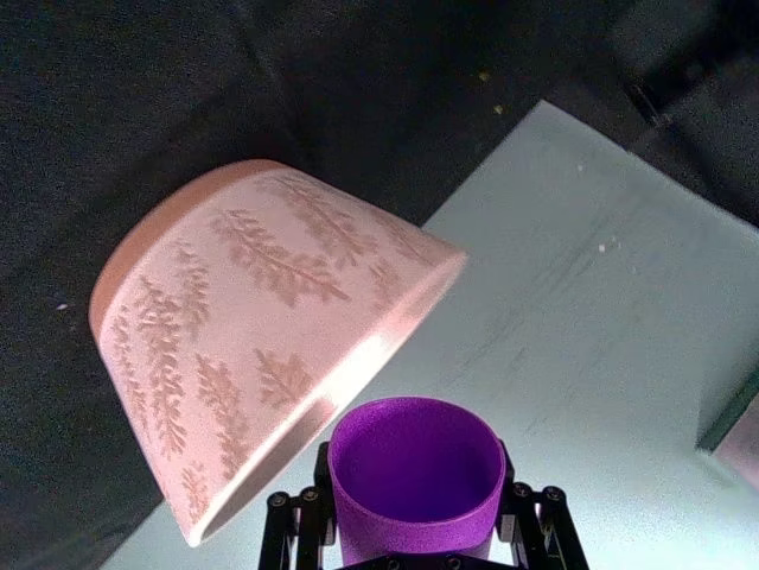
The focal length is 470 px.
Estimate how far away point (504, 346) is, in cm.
74.3
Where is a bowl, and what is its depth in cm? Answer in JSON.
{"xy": [236, 315], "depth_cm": 11.9}
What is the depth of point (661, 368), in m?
0.726
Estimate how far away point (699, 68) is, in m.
0.182
